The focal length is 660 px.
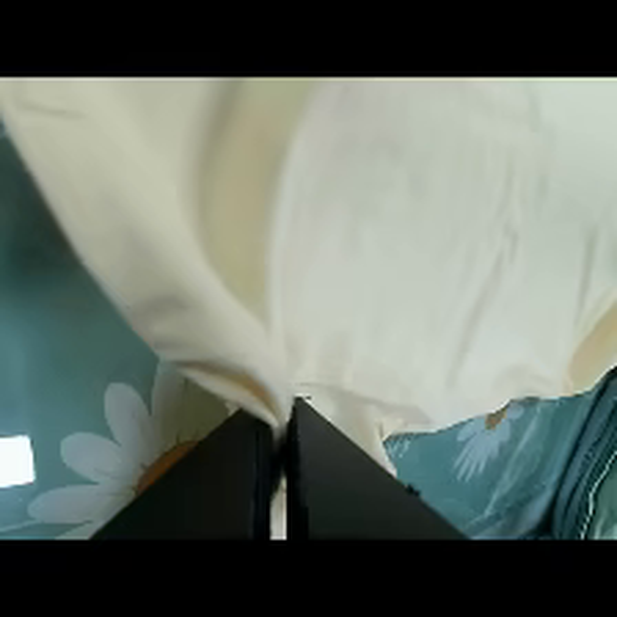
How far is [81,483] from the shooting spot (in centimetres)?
21.8

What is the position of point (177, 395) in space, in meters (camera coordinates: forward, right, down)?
(0.235, -0.039, 0.027)

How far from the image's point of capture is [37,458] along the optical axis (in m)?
0.201

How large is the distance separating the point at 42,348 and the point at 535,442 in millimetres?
514

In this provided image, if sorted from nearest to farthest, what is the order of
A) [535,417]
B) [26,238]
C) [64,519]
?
[26,238]
[64,519]
[535,417]

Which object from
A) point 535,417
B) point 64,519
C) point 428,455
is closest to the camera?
point 64,519

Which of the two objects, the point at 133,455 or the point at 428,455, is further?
the point at 428,455

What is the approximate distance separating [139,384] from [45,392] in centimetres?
3.4

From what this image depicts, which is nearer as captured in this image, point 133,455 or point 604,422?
point 133,455

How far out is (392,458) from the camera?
0.390 m

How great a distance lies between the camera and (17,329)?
18.0cm

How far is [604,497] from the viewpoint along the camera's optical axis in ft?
2.444

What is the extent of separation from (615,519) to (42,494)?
71.9 centimetres

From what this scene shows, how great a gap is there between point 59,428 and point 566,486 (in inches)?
26.53

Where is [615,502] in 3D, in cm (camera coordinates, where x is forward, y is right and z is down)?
(74.3, 36.8, 20.6)

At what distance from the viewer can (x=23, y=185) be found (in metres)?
0.166

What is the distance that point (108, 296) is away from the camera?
0.195 meters

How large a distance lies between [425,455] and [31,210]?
0.318 m

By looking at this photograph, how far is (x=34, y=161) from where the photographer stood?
0.164m

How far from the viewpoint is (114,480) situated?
0.229 m

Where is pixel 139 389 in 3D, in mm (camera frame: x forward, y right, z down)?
(221, -50, 24)

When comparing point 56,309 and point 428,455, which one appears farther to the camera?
point 428,455

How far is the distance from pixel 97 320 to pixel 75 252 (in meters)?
0.025
